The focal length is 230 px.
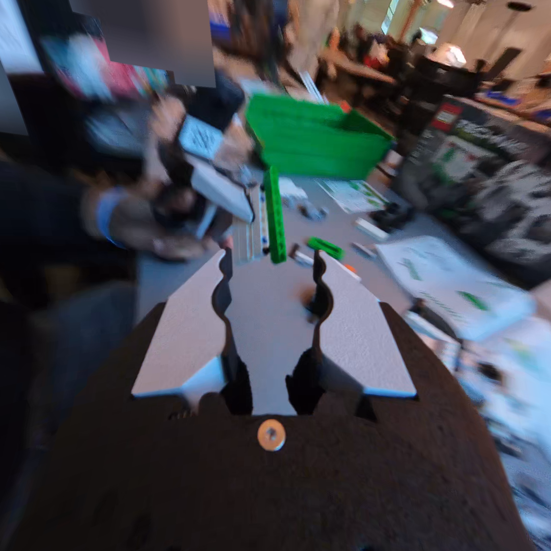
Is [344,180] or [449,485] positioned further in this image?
[344,180]

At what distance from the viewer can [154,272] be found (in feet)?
0.890

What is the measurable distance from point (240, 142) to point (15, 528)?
0.592 meters

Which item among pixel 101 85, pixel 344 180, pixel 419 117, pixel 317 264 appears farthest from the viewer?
pixel 419 117

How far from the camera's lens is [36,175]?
0.264m

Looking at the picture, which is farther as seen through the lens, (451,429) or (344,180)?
(344,180)

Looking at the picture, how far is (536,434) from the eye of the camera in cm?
23.9

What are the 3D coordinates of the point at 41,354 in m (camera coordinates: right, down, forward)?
(-0.280, 0.095, 0.277)

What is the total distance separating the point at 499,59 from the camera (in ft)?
11.800

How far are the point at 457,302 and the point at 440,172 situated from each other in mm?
305

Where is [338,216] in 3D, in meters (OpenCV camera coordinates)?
(0.120, -0.112, 0.440)

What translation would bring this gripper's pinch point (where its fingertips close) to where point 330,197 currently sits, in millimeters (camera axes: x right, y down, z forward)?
(115, -148, 332)

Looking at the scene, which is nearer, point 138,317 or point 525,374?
point 138,317

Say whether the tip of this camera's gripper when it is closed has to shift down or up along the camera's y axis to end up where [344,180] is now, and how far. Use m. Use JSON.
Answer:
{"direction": "up", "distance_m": 0.212}

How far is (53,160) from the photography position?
2.656ft

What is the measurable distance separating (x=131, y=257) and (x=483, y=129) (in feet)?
2.045

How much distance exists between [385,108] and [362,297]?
5188mm

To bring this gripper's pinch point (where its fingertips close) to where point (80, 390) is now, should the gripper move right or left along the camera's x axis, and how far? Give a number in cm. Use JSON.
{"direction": "left", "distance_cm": 24.1}

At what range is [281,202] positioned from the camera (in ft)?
1.417

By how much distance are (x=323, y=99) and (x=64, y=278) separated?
1.275 m

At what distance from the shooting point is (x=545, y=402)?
262mm

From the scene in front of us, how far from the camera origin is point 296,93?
1146 mm

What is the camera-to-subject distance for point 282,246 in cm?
15.1

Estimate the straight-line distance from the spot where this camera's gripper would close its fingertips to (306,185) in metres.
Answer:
0.395

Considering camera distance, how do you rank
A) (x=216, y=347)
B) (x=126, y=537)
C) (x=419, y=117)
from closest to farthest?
(x=126, y=537) → (x=216, y=347) → (x=419, y=117)

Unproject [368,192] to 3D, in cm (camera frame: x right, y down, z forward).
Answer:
(21.6, -19.1, 53.5)

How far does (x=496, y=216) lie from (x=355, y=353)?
0.528 meters
